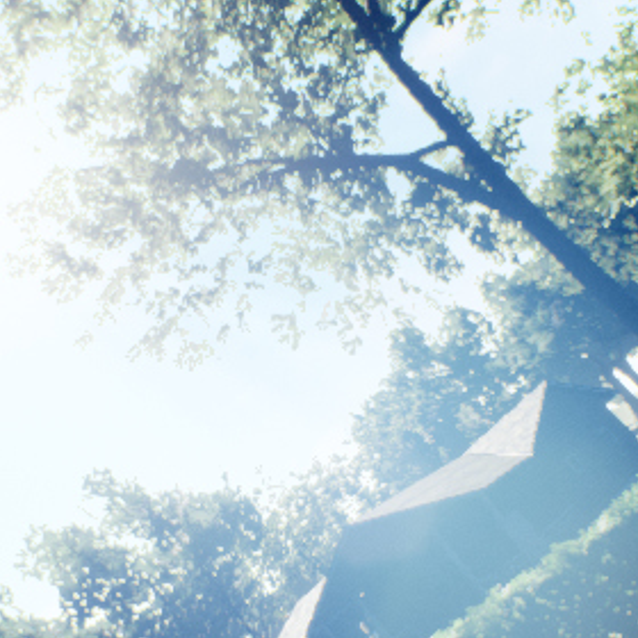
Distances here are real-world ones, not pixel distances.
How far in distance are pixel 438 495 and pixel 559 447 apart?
25.0ft

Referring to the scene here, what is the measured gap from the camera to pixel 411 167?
19551 millimetres

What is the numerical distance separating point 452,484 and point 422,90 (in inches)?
612

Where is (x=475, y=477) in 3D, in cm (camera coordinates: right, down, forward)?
(584, 610, 2720)

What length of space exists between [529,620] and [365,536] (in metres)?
13.0

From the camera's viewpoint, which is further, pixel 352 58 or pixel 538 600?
pixel 352 58

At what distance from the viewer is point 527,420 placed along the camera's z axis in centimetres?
3130

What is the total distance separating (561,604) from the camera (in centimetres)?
1488

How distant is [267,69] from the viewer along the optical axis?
1695 cm

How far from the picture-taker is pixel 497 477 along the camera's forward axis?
2520cm

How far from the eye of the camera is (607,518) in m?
14.0

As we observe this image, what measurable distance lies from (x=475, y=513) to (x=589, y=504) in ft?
14.9

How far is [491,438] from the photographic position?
34025mm

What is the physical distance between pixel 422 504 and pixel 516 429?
794cm

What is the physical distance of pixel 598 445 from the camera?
110 feet

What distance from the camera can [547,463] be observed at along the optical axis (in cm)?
2941

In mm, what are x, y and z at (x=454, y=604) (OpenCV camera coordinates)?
(6102, 12974, 31634)

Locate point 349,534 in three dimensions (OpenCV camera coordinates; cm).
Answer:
(123, 872, 2830)

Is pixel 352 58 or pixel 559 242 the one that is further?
pixel 352 58

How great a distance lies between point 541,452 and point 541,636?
15259mm
